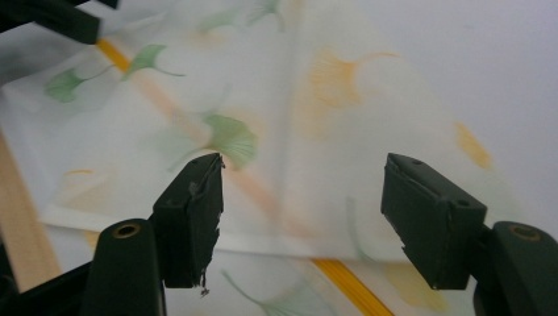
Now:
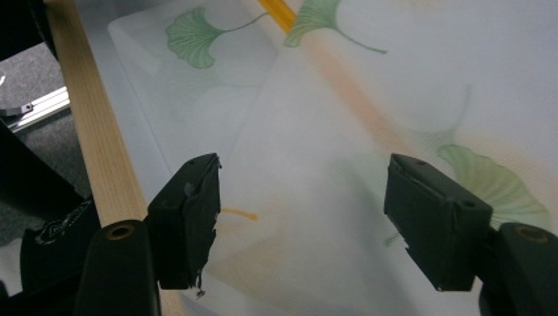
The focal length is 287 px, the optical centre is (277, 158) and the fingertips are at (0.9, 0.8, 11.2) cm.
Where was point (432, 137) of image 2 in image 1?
[203, 114]
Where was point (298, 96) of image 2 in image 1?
[126, 107]
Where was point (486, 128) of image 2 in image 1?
[234, 104]
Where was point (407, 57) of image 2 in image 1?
[196, 75]
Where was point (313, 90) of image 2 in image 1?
[136, 102]
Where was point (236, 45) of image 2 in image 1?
[92, 86]
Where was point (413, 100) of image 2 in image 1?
[196, 97]
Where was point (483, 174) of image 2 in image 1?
[228, 127]
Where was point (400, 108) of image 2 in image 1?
[188, 102]
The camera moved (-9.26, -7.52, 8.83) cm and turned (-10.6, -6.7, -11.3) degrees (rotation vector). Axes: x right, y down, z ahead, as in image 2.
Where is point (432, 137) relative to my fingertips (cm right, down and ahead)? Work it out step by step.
Match in image 1: (203, 114)
Lens distortion: small
With the camera's turn undone = (203, 114) rotated by (10.6, 6.7, 11.3) degrees = (251, 48)
Parallax in x = 251 - 432 = -181 px
Pixels from centre = 251 - 277 = -26 px
Depth = (focal length * move right - pixels from centre * move ahead) / parallax = (287 * (-9.26) - (-26) * 8.83) / (-181) = (-2657.62 - (-229.58)) / (-181) = -2428.04 / (-181) = 13.4 cm
Right of the camera = (x - centre x) * depth / focal length = (432 - 277) * 13.4 / 287 = 7.2 cm
Down from the camera = (y - centre y) * depth / focal length = (137 - 158) * 13.4 / 287 = -1.0 cm
From the fingertips = (right, down, depth) - fingertips = (7.2, -1.0, 13.4) - (0.9, 0.8, 11.2) = (6.3, -1.8, 2.2) cm
Between the fingers? no
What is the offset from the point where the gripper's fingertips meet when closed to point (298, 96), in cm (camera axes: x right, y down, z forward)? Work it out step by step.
Match in image 1: (126, 107)
Lens distortion: small
With the camera's turn undone = (126, 107) rotated by (10.6, 6.7, 11.3) degrees = (177, 28)
Parallax in x = 177 - 298 = -121 px
Pixels from centre = 177 - 277 = -100 px
Depth = (focal length * move right - pixels from centre * move ahead) / parallax = (287 * (-9.26) - (-100) * 8.83) / (-121) = (-2657.62 - (-883)) / (-121) = -1774.62 / (-121) = 14.7 cm
Right of the camera = (x - centre x) * depth / focal length = (298 - 277) * 14.7 / 287 = 1.1 cm
Down from the camera = (y - centre y) * depth / focal length = (96 - 158) * 14.7 / 287 = -3.2 cm
From the fingertips = (right, down, depth) - fingertips = (1.1, -3.2, 14.7) - (0.9, 0.8, 11.2) = (0.2, -4.0, 3.5) cm
Between the fingers? no
